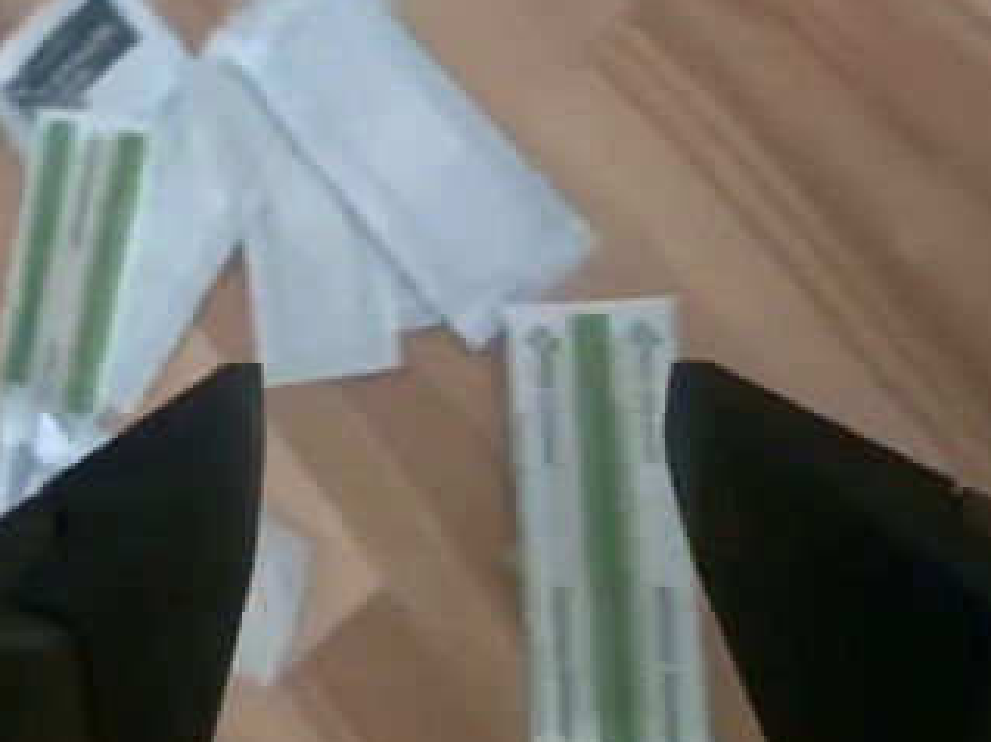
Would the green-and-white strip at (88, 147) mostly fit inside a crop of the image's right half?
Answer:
no
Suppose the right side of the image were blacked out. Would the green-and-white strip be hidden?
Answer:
no
